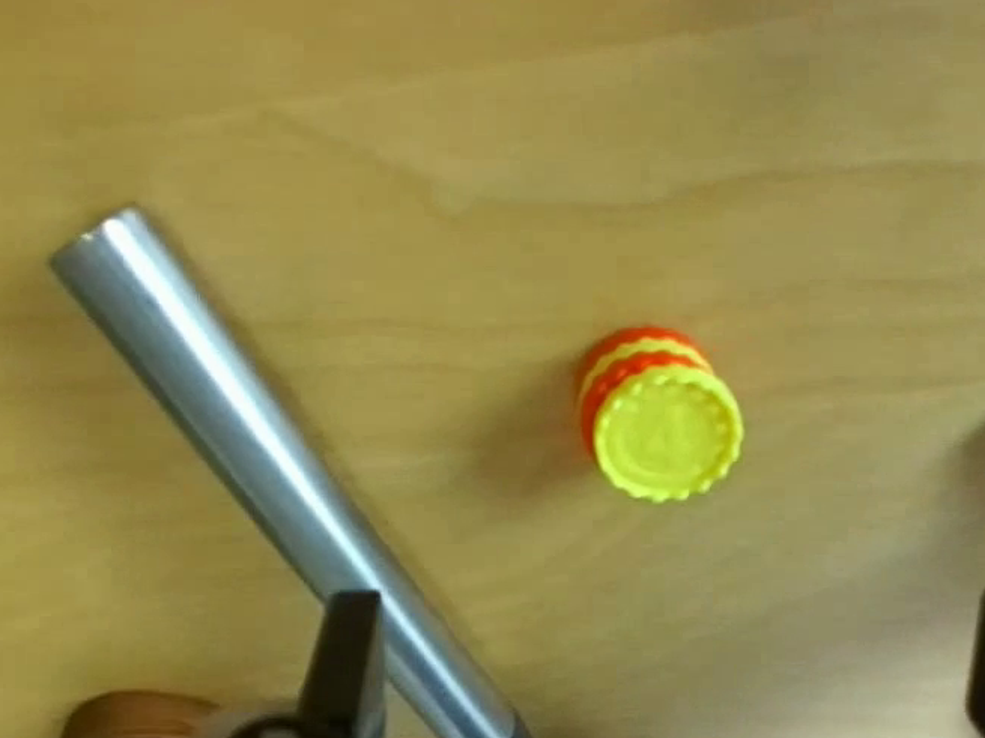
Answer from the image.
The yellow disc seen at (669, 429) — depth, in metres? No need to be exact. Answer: roughly 0.23 metres
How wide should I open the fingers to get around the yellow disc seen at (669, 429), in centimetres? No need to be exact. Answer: roughly 3 centimetres
